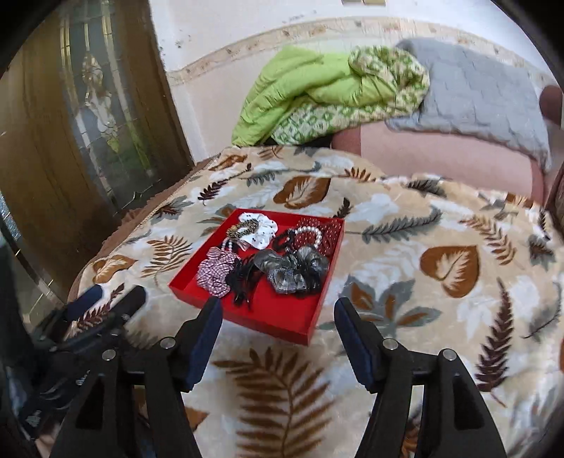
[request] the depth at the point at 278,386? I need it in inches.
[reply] ~8.4 in
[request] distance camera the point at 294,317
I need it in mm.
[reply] ~286 mm
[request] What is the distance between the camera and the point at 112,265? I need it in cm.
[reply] ~42.6 cm
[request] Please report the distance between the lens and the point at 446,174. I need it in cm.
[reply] ~45.1 cm
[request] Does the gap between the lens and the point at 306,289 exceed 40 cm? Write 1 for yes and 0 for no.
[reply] 0
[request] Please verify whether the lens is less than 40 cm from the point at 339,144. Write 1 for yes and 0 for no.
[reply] 0
